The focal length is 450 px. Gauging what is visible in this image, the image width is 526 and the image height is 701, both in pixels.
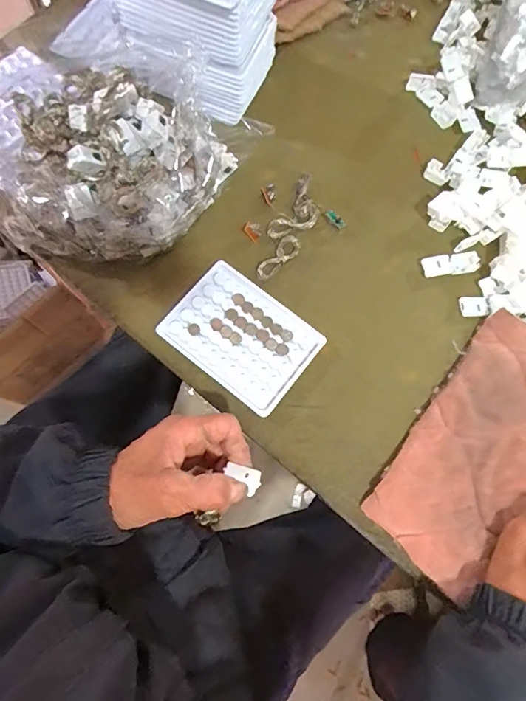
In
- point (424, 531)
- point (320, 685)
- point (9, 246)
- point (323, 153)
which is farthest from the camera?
point (9, 246)

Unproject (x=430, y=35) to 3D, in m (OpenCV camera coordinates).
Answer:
(0.205, -0.387, 0.553)

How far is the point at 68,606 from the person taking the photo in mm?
255

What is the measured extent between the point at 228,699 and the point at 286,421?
0.826ft

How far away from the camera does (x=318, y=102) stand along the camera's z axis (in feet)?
1.684

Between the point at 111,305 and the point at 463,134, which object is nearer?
the point at 111,305

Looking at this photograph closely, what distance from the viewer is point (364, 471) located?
39.6 centimetres

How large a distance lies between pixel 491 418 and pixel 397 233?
206mm

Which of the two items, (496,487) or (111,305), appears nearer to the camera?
(496,487)

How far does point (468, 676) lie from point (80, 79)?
0.554 metres

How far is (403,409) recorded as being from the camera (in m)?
0.414

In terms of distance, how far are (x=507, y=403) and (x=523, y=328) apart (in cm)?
7.5

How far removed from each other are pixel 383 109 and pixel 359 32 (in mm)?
117

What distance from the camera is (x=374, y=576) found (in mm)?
550

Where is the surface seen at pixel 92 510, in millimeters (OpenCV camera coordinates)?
(-112, 106, 297)

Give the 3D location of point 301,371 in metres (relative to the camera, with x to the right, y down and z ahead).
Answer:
(0.036, 0.019, 0.413)

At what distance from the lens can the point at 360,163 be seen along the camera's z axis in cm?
49.5

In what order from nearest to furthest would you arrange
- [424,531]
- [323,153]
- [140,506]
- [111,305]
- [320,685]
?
1. [140,506]
2. [424,531]
3. [111,305]
4. [323,153]
5. [320,685]

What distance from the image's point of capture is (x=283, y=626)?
0.499 metres

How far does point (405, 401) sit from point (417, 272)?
0.440 ft

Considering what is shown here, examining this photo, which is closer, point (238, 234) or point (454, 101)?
point (238, 234)

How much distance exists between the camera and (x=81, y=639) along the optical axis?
240 millimetres

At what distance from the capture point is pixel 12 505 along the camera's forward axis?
0.282 metres
